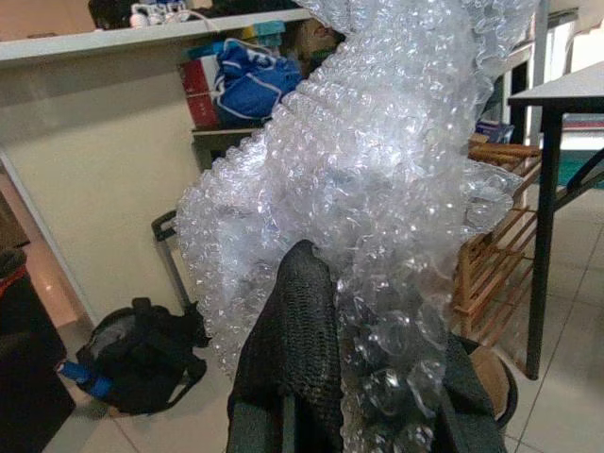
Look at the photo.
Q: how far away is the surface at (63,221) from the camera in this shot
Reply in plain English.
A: 1.030 m or so.
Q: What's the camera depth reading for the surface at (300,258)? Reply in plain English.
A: It's about 0.088 m away.
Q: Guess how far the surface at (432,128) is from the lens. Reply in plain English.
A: I'd estimate 0.088 m.
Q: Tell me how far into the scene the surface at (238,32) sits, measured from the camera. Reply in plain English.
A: Close to 1.181 m.
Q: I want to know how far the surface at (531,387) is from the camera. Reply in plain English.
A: It's about 0.885 m away.
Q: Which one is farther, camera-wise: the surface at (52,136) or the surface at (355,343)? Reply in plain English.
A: The surface at (52,136), by depth.
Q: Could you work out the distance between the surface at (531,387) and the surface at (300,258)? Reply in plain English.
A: That's roughly 1.024 m.
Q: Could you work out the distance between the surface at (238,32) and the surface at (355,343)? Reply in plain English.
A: approx 1.286 m
